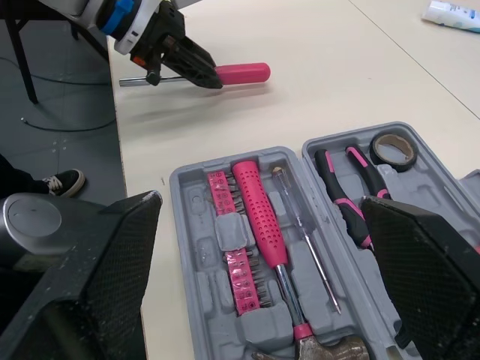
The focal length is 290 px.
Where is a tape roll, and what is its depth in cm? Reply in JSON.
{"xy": [382, 139], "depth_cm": 29.1}
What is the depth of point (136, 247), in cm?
7.8
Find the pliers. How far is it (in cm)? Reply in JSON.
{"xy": [357, 229], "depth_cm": 23.7}
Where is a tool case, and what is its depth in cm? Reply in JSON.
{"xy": [223, 335], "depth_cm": 20.3}
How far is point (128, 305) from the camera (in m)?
0.073
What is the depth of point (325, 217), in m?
0.240
